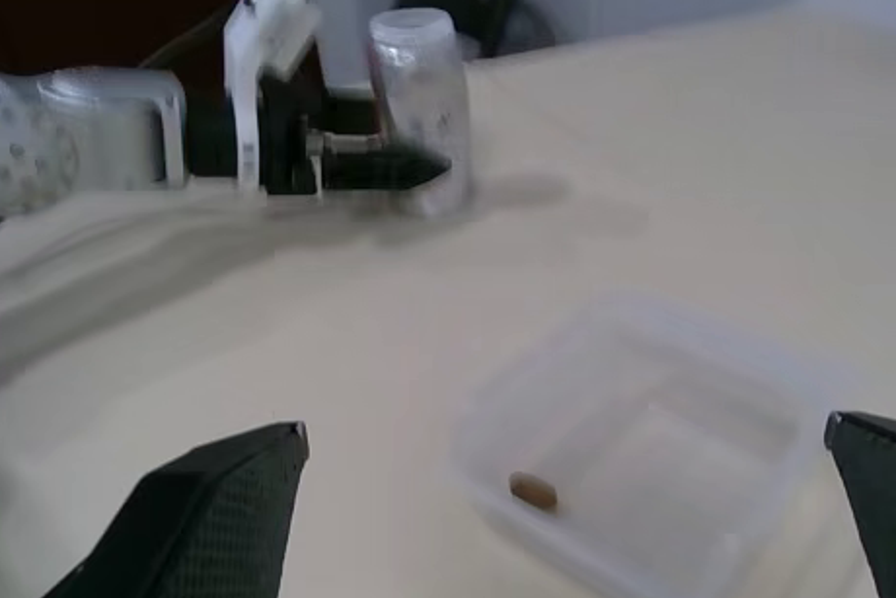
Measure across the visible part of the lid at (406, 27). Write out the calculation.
Physical size: about 4.6 cm
Opposite edges: (371, 27), (452, 27)
Size in the image = 452 - 371 = 81 px
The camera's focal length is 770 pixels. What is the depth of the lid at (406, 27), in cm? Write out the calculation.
Depth = focal length * physical size / size in the image = 770 * 4.6 / 81 = 43.7 cm
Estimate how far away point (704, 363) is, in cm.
35.2
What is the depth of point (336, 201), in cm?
49.7
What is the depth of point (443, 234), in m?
0.462
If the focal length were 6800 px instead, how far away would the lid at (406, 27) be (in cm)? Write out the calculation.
Depth = focal length * physical size / size in the image = 6800 * 4.6 / 81 = 386.2 cm
